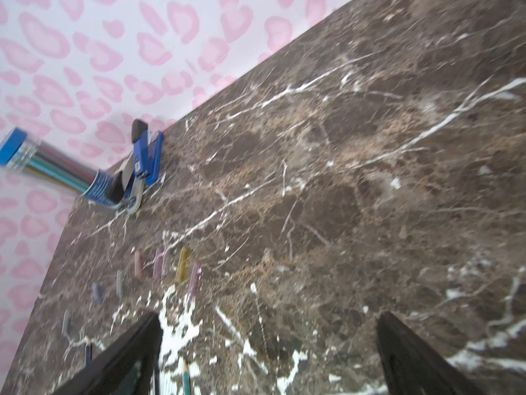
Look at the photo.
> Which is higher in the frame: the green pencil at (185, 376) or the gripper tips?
In the frame, the gripper tips appear higher than the green pencil at (185, 376).
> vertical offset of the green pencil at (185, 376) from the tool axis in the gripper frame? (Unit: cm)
It's 19.9 centimetres down.
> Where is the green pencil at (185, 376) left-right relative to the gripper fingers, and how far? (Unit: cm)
I'd say 9.5 centimetres left.
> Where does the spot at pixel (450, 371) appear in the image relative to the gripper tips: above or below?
The spot at pixel (450, 371) appears below the gripper tips in the image.
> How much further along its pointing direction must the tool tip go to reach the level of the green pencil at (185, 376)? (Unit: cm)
Roughly 8.1 centimetres ahead of the tips.
